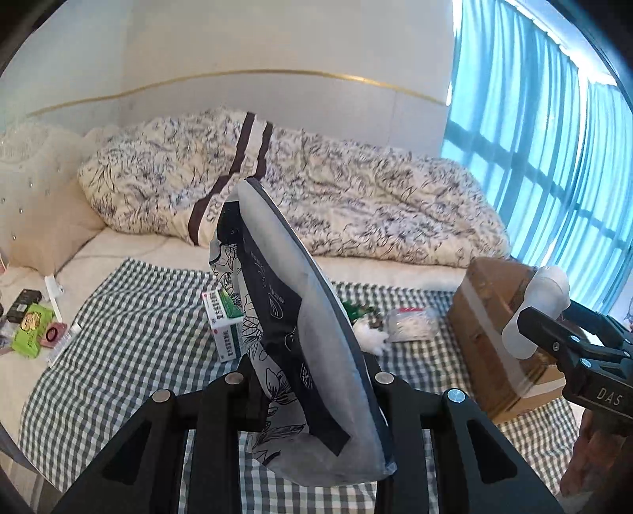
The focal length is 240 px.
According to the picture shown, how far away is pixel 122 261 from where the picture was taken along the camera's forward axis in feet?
1.716

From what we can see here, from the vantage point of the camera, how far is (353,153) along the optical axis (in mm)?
850

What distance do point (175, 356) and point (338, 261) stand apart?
0.432 meters

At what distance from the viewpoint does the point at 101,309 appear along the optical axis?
0.365 metres

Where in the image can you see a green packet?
[30,330]

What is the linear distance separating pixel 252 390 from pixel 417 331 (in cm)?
39.6

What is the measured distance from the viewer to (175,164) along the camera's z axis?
724mm

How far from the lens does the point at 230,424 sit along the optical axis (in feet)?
0.194

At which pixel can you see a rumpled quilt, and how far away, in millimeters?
[317,198], 758 millimeters

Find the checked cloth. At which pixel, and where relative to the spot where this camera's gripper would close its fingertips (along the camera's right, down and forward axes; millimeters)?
[139, 348], offset (-290, 98, 202)

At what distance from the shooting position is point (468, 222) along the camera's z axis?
0.636 meters

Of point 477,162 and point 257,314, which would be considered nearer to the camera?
point 257,314

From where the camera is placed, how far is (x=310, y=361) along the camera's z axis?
0.230 feet

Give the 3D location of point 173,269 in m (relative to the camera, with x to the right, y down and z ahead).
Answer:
(-0.313, -0.005, 0.511)

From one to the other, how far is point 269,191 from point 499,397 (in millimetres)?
795

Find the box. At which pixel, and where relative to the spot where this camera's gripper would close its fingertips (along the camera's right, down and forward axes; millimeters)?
(491, 316), offset (295, 38, 175)

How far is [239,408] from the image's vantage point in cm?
7.0

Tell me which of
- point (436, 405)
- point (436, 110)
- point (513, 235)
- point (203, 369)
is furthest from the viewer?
point (513, 235)

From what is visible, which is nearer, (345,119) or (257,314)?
(257,314)

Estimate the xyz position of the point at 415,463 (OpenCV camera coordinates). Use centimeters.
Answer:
(2.6, 4.5, 4.0)

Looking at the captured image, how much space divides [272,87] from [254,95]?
105mm
